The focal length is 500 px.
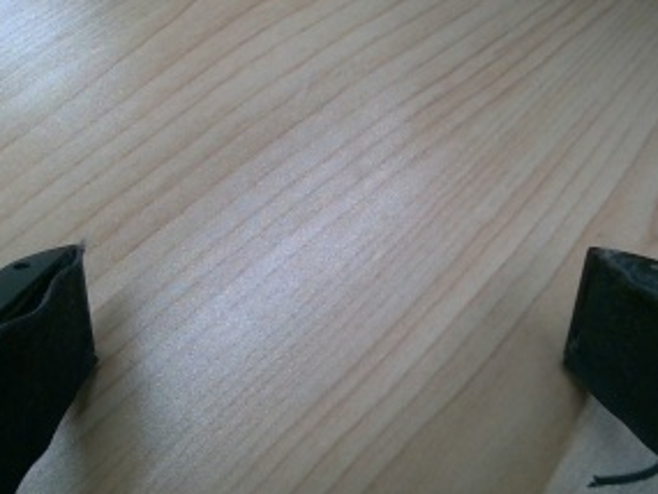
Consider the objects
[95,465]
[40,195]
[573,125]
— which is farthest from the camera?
[573,125]

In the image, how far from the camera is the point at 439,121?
124 millimetres

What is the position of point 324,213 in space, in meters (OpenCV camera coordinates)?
(-0.001, -0.007, 0.110)

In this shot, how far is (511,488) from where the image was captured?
9.0 centimetres

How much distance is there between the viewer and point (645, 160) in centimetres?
12.4

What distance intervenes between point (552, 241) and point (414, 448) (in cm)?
5.4

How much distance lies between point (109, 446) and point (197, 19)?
0.355 feet

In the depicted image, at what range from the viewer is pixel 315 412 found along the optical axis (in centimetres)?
9.2

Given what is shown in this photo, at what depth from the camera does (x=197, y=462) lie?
8.6cm

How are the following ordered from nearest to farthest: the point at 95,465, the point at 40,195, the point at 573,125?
the point at 95,465 < the point at 40,195 < the point at 573,125

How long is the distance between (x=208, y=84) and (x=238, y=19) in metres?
0.024

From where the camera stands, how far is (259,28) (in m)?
0.133

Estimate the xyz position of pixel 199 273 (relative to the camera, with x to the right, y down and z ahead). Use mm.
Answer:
(-27, 6, 101)

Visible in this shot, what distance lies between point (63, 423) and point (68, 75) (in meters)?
0.086

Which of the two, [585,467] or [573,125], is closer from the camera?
[585,467]

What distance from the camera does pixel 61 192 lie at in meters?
0.107

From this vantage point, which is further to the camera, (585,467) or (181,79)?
(181,79)

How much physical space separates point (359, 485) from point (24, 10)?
0.145m

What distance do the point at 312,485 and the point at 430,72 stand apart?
101mm

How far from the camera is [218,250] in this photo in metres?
0.104

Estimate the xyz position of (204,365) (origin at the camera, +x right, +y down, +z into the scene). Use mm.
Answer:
(-24, 23, 93)

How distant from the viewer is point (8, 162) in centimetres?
10.9
